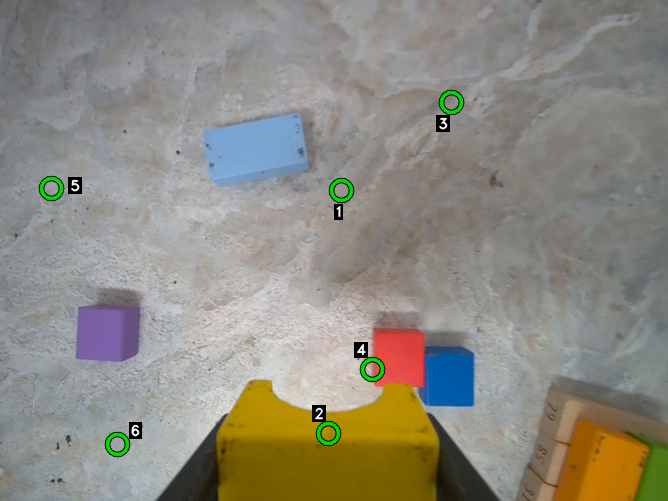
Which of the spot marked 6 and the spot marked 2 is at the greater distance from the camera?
The spot marked 6 is further away.
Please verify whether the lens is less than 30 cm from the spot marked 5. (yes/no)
Yes
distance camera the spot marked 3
Estimated at 19.1 cm.
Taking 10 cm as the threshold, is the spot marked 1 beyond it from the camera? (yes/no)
Yes
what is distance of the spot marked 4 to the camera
Estimated at 18.0 cm.
